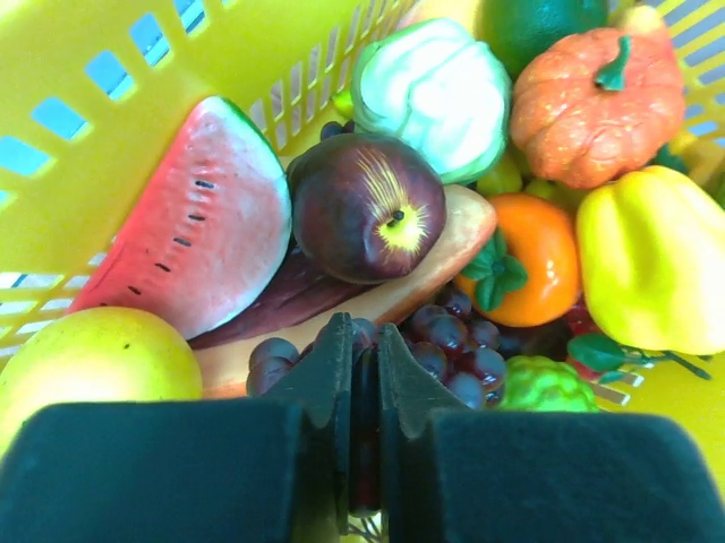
Query: Find the distance between the spot at pixel (463, 201) and the camera. Measure in cm. No need to be exact. Digits only.
Result: 24
Query: Which of these two is further from the camera: the spot at pixel (344, 507), the spot at pixel (476, 153)?
Result: spot at pixel (476, 153)
Query: How long would a straight line from the spot at pixel (502, 66) to the spot at pixel (344, 507) be? Measure in cm. No need to be exact. Digits only.
Result: 24
Query: Where along the depth axis is the spot at pixel (347, 240), counting from the camera? Measure in cm. No need to be exact. Digits only.
Result: 20
